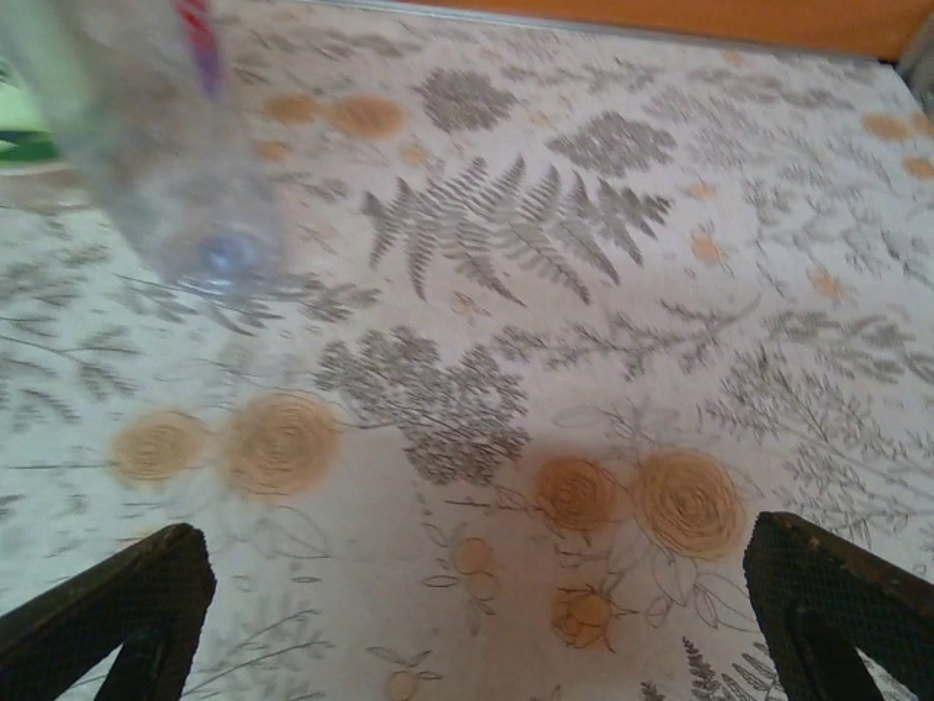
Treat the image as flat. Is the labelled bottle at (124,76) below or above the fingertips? In the image, the labelled bottle at (124,76) is above the fingertips.
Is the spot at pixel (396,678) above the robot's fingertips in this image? No.
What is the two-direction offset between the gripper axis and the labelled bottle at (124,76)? About 10.4 cm left and 7.0 cm up.
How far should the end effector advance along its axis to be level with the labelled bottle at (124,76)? 11.4 cm in the pointing direction.
